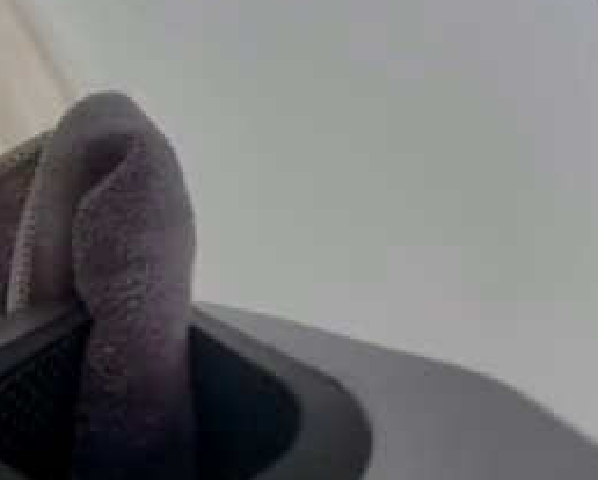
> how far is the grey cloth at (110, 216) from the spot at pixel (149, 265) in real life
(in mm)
16 mm.
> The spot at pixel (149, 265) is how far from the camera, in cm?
8.6 cm.
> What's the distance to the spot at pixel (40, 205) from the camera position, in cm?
8.0 cm.
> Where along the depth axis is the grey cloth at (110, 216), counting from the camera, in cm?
8.2 cm.
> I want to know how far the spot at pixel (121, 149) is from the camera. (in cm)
8.2 cm.
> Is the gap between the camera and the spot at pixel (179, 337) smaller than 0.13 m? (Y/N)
Y.
